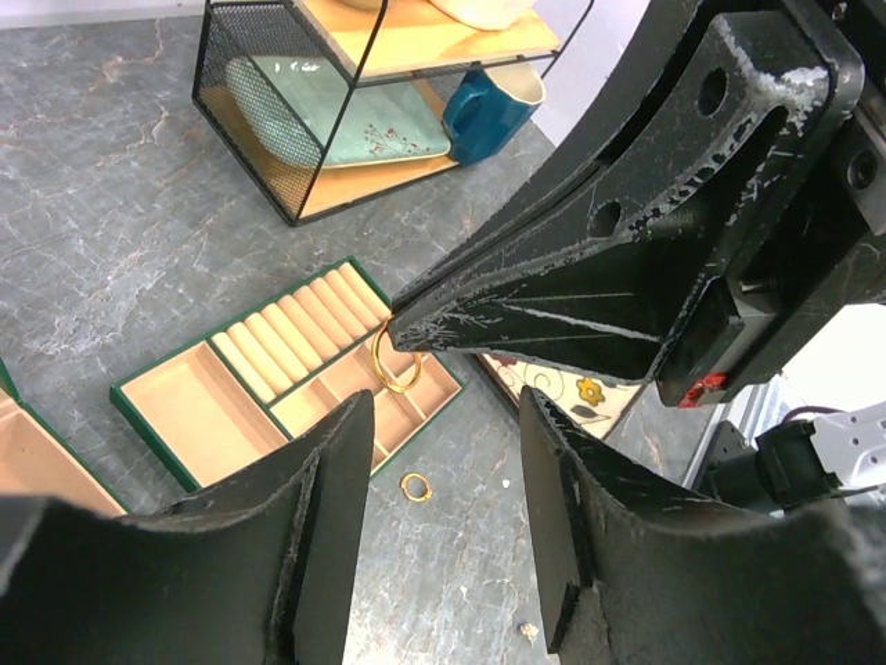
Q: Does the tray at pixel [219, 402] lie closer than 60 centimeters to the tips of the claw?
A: yes
